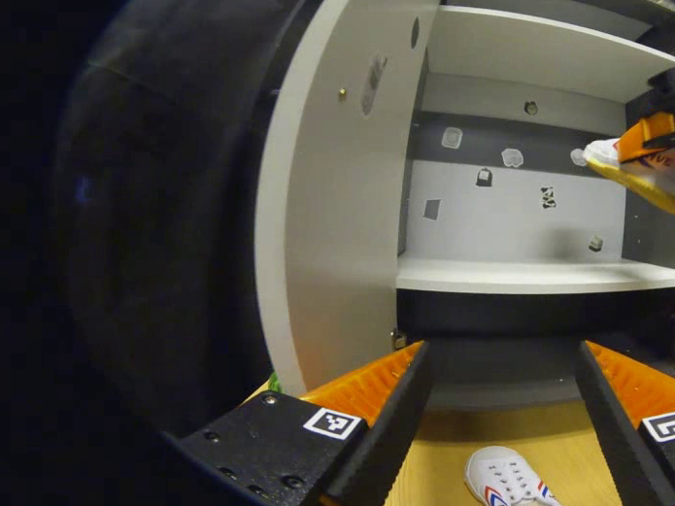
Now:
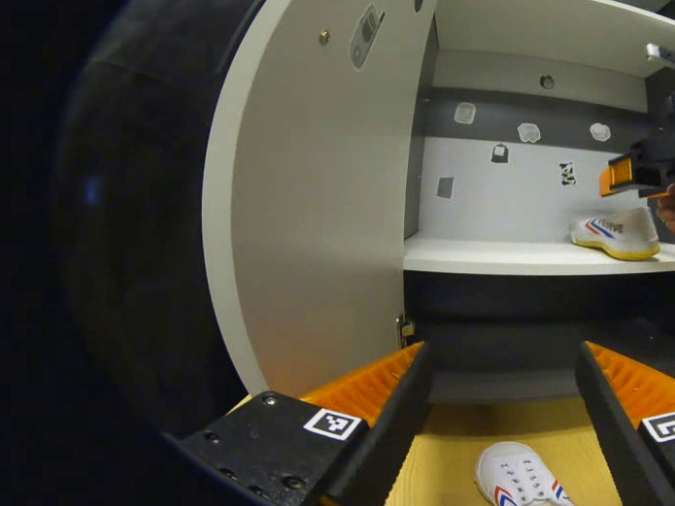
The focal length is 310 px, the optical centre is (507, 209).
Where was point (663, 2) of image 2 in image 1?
[644, 29]
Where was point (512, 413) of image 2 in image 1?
[495, 420]
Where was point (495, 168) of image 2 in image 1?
[480, 191]
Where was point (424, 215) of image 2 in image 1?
[412, 235]
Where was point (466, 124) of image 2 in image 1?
[453, 149]
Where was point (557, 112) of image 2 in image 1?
[540, 137]
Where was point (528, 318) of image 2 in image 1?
[510, 333]
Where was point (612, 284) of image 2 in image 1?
[590, 301]
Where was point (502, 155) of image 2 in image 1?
[486, 179]
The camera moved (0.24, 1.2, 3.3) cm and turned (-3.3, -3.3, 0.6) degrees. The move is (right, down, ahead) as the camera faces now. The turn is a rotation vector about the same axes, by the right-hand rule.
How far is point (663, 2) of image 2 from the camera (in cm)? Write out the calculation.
Match in image 1: (644, 29)
Lens distortion: too large to triangulate
Depth ≈ 47.6 cm
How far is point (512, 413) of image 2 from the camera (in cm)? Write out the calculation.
Match in image 1: (495, 420)
Lens distortion: too large to triangulate
Depth ≈ 39.6 cm
